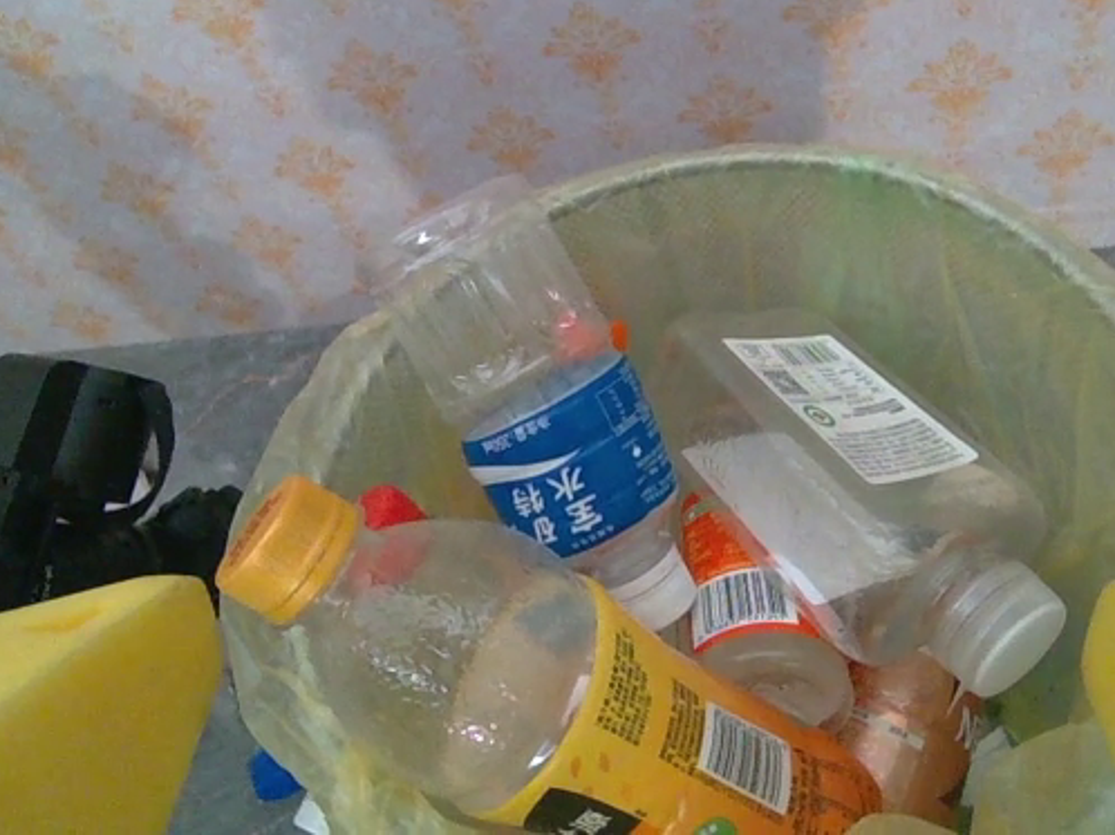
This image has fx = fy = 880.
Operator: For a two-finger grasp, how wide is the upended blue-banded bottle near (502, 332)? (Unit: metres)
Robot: 0.061 metres.
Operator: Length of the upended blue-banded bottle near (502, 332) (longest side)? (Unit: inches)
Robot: 6.2 inches.
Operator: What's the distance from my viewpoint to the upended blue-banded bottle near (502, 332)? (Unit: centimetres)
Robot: 27.5 centimetres.
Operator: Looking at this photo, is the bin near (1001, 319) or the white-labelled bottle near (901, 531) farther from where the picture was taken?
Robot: The bin.
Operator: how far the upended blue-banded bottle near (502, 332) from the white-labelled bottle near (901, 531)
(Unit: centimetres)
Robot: 13.9 centimetres.
